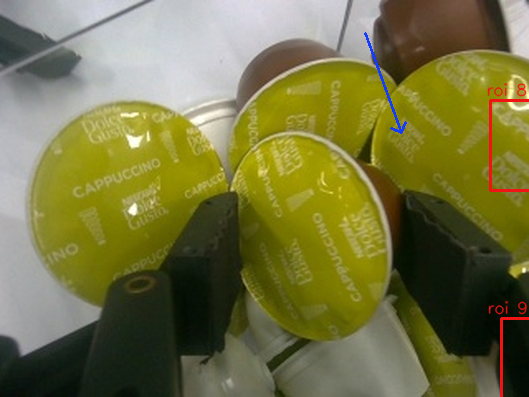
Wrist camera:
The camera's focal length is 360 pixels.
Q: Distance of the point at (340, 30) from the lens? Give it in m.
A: 0.193 metres.
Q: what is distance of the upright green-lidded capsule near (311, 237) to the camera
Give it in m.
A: 0.075 metres.
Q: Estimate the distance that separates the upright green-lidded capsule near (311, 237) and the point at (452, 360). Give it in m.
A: 0.070 metres.
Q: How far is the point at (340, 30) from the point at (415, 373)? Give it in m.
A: 0.169 metres.
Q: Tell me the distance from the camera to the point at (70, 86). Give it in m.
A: 0.190 metres.
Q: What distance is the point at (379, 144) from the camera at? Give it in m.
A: 0.095 metres.
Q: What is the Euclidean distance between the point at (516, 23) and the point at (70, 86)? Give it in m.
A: 0.243 metres.
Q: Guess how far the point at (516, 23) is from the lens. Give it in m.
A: 0.190 metres.
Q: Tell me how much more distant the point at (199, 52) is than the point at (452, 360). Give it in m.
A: 0.087 metres.
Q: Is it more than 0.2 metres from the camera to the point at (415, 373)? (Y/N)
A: N.
